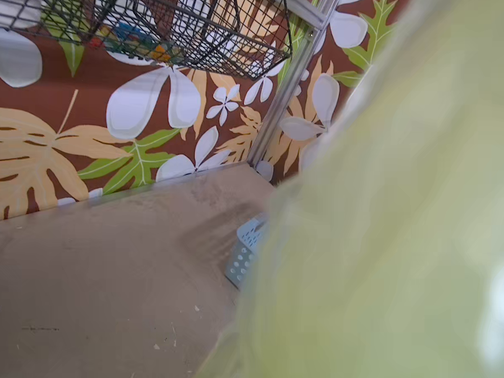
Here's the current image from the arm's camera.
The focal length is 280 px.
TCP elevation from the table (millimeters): 271
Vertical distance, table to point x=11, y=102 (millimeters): 147
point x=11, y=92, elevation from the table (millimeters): 158
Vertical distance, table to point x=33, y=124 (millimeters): 119
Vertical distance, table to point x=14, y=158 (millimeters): 73
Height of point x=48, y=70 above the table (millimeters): 186
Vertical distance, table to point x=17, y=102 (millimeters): 147
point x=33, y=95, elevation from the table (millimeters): 155
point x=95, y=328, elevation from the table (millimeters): 0
